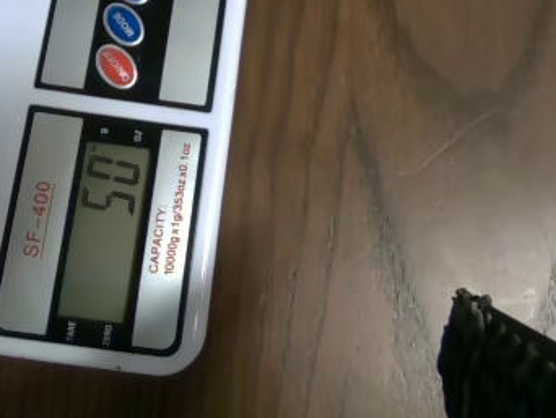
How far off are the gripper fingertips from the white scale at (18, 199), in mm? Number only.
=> 84
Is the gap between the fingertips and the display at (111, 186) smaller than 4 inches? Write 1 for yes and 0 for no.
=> 1
